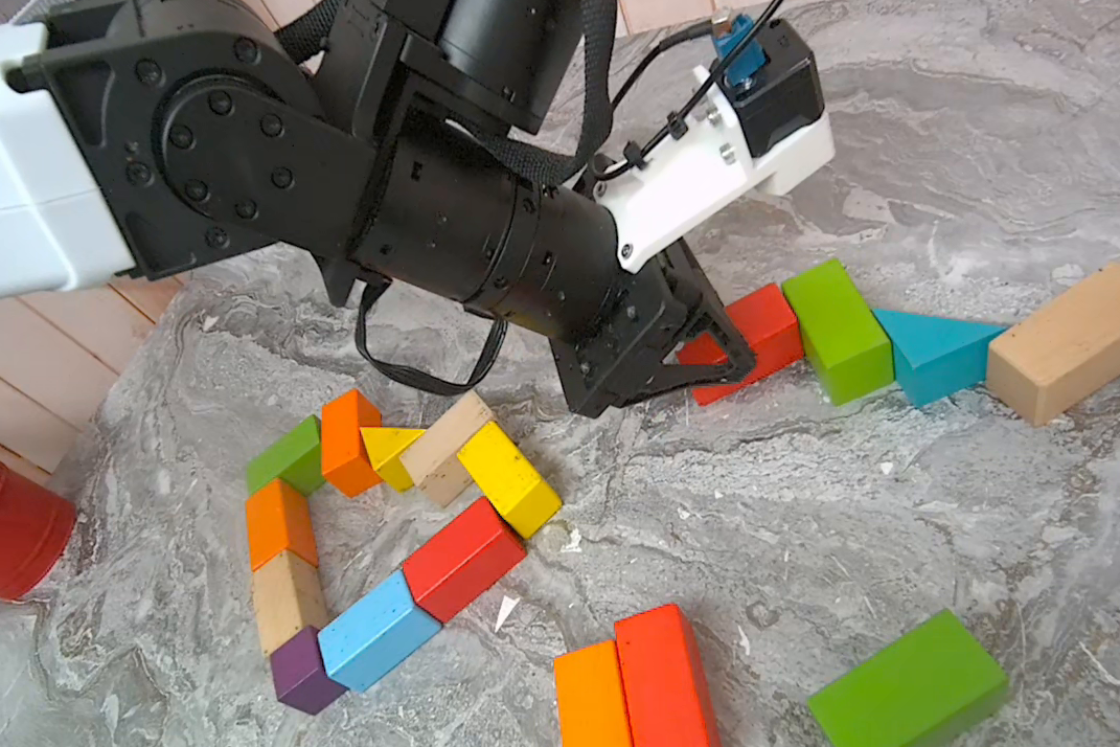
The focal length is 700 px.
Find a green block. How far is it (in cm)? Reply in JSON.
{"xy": [929, 682], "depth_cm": 24.6}
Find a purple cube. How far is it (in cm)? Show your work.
Pixel: (301, 678)
Edge pixels: (287, 642), (319, 710)
Size in the image = sqrt((319 - 287)^2 + (710 - 642)^2) = 75 px
Actual size: about 3.8 cm
Depth = focal length * actual size / size in the image = 700 * 3.8 / 75 = 35.5 cm
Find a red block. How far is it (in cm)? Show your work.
Pixel: (476, 547)
Edge pixels: (415, 600), (505, 524)
Size in the image = sqrt((505 - 415)^2 + (600 - 524)^2) = 118 px
Actual size: about 6.0 cm
Depth = focal length * actual size / size in the image = 700 * 6.0 / 118 = 35.6 cm
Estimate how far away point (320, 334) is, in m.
0.586
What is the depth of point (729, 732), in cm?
29.4
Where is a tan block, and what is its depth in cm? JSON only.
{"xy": [1096, 330], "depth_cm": 27.8}
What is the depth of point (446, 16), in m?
0.223
